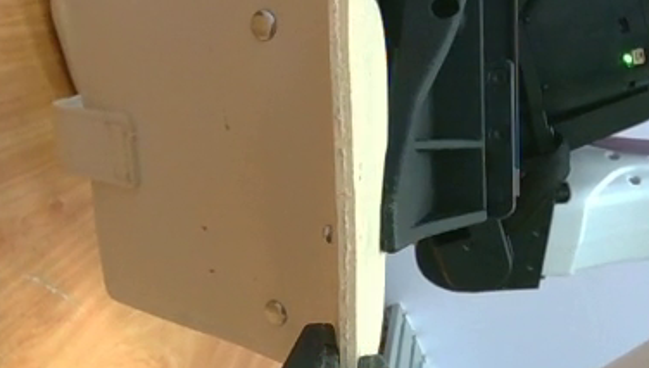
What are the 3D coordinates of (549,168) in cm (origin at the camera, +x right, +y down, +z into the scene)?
(10.2, -0.7, 33.3)

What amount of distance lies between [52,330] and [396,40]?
179 millimetres

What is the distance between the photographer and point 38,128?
1.118 ft

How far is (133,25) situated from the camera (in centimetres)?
16.6

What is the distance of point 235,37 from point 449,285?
22.5 centimetres

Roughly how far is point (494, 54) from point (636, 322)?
2.182 ft

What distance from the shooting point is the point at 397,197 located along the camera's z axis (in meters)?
0.195

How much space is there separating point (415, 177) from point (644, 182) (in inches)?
7.37

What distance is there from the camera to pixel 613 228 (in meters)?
0.354

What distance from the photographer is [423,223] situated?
0.710 feet

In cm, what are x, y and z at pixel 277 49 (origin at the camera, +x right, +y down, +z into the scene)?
(-0.9, -2.6, 15.0)

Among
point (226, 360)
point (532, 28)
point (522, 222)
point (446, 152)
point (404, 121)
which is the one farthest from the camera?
point (226, 360)

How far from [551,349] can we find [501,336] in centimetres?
6.0

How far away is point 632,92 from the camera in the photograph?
12.35 inches

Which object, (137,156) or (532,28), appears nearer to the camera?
(137,156)

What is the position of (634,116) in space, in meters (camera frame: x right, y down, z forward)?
(0.135, -0.029, 0.323)

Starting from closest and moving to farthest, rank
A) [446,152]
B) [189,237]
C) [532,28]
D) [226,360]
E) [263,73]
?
[263,73] < [189,237] < [446,152] < [532,28] < [226,360]

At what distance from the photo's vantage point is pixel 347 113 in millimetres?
133

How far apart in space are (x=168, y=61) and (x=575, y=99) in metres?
0.205

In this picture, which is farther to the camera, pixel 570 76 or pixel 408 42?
pixel 570 76

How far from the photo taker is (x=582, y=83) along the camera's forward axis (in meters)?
0.310

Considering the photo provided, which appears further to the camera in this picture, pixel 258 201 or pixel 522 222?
pixel 522 222

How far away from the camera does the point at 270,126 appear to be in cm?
15.5
